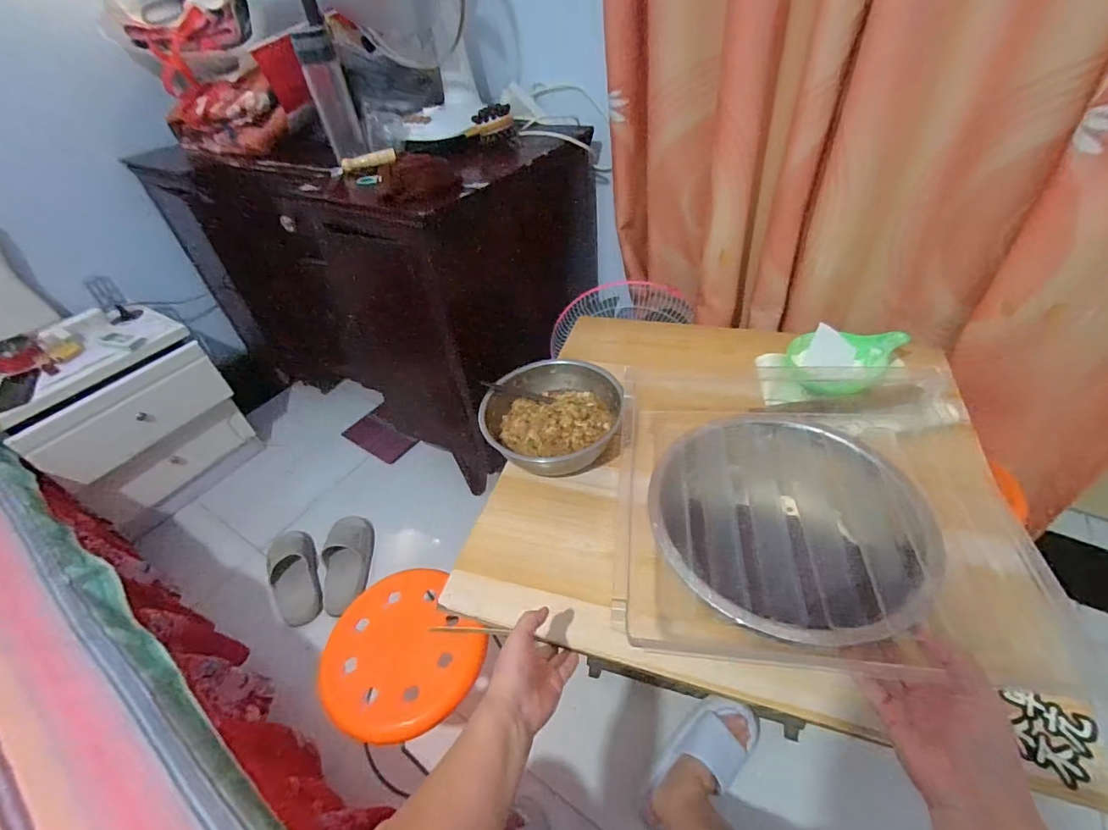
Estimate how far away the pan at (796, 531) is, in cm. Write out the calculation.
Opposite edges: (652, 531), (939, 531)
Real size ≈ 32.0 cm
Size in pixels = 939 - 652 = 287 px
Focal length ≈ 470 px
Depth = focal length * real size / size in pixels = 470 * 32.0 / 287 = 52.4 cm
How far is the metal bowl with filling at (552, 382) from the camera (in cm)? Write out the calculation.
Opposite edges: (477, 416), (622, 416)
Real size ≈ 24.4 cm
Size in pixels = 622 - 477 = 145 px
Depth = focal length * real size / size in pixels = 470 * 24.4 / 145 = 79.1 cm
